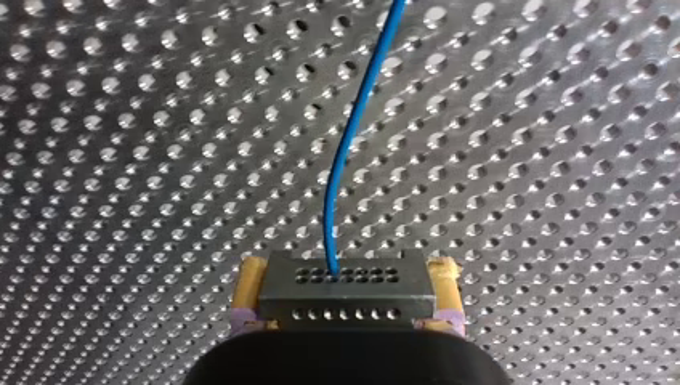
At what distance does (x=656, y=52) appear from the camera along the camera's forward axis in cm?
19.2

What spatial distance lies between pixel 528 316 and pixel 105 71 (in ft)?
0.882

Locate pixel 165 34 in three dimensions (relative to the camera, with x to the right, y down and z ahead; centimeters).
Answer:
(-7.7, -7.5, 21.3)

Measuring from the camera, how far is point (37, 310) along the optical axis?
35.2 centimetres

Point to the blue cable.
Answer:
[340,161]

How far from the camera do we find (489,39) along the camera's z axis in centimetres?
19.7

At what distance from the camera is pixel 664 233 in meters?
0.245

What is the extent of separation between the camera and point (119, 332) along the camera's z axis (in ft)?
1.171

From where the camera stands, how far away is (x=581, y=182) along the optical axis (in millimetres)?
233

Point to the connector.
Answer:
(345,297)

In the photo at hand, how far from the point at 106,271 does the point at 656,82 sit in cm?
32.1

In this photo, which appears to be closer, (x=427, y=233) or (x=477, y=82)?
(x=477, y=82)

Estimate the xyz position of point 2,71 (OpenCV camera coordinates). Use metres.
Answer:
(-0.165, -0.066, 0.235)

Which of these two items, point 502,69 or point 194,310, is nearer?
point 502,69

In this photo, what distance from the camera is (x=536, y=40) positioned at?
0.640 ft

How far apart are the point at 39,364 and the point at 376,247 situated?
0.314 m

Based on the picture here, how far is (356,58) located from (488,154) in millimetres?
77

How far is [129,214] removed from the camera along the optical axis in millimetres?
283

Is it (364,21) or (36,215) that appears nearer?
(364,21)
